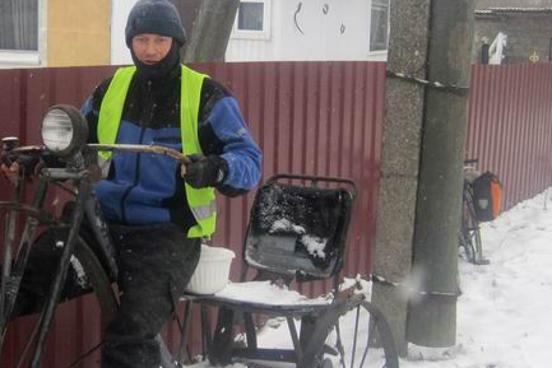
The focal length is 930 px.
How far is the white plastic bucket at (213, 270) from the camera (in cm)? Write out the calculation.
Edge pixels: (222, 247), (204, 295)
True span ≈ 20.0 cm
Span in the image = sqrt((222 - 204)^2 + (295 - 247)^2) = 51 px
Depth = focal length * true span / span in the image = 930 * 20.0 / 51 = 364.7 cm
